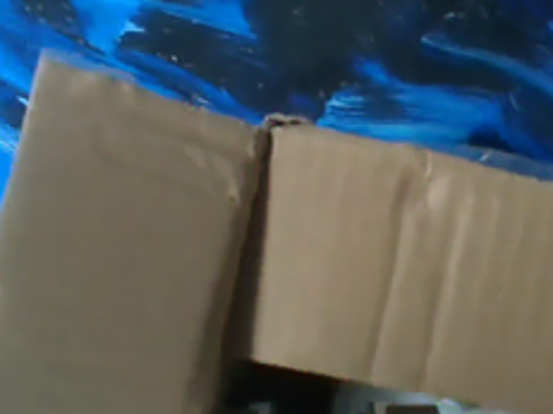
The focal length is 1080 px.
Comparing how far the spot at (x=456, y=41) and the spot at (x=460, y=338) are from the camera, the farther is the spot at (x=456, y=41).
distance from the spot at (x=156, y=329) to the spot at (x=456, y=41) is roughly 202 millimetres
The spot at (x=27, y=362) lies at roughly 240 millimetres from the camera.
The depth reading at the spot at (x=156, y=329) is 251 millimetres.
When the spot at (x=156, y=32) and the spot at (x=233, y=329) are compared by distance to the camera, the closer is the spot at (x=233, y=329).
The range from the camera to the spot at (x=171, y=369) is 251 millimetres.
